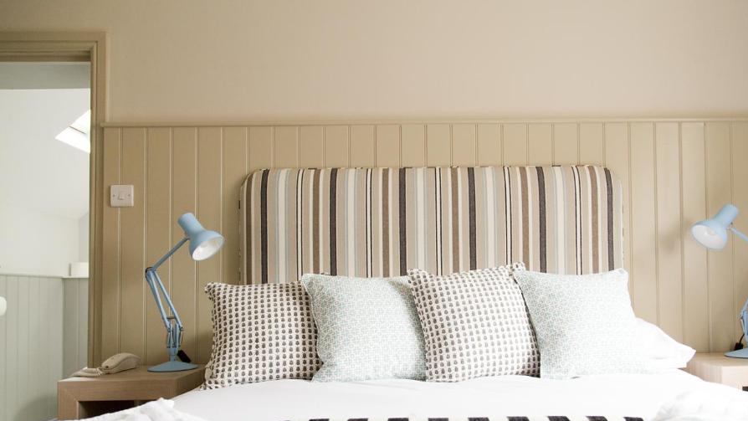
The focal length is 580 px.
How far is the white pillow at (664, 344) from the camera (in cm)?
208.4
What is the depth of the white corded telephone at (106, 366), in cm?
218.8
